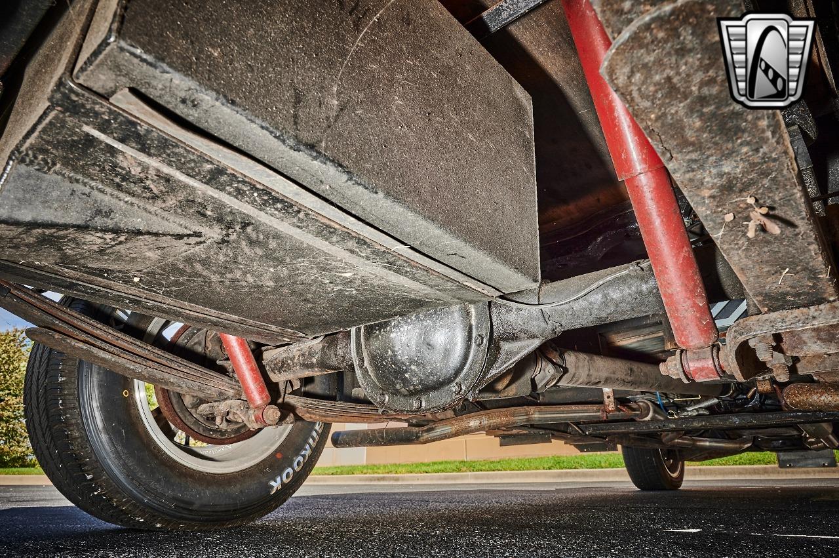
Let's figure out how wide the differential cover is. Round it.
=> Probably around 0.25 m.
Am I right that the red painted component at 246,370 is wider than 0.021 m?
=> Yes
How much jaw opening does the exhaust pipe at 473,425 require? Round it.
=> Around 0.05 m, I'd say.
Which is further into the scene, the differential cover or the rear wheel at 153,450?
=> The rear wheel, I'd say.
Along the viewing direction, how far away is the exhaust pipe at 473,425? Round it.
=> Roughly 1.41 m.
